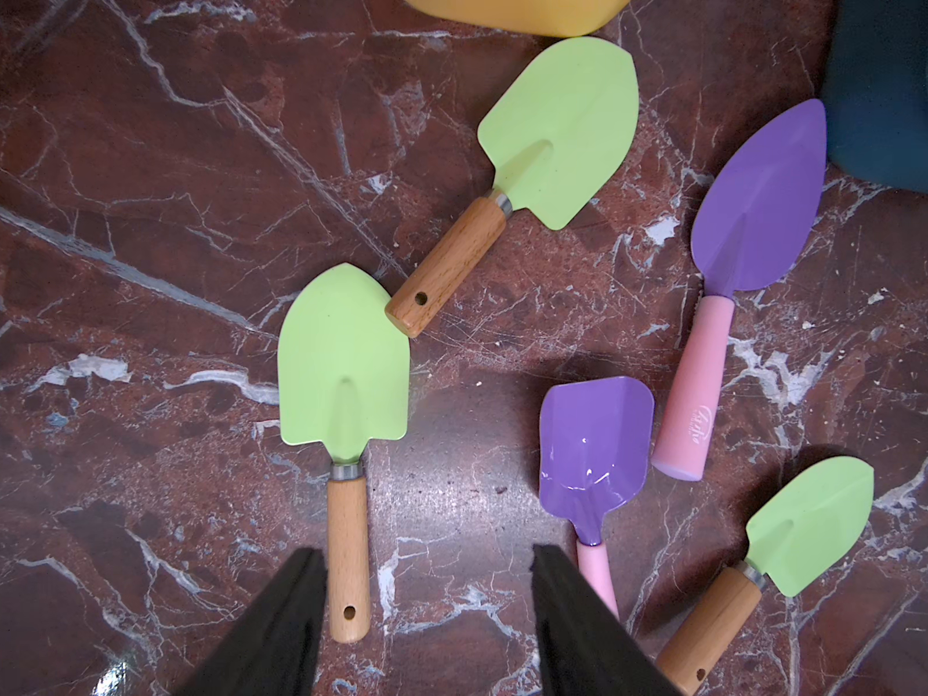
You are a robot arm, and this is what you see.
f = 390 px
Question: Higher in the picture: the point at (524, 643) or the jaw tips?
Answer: The jaw tips.

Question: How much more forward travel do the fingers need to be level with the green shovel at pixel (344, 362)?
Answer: 13.5 centimeters.

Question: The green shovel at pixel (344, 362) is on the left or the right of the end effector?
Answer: Left.

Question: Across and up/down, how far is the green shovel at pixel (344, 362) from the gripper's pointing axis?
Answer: Left by 4.7 centimeters, down by 2.2 centimeters.

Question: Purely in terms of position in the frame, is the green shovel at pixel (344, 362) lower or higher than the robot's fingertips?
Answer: Higher.

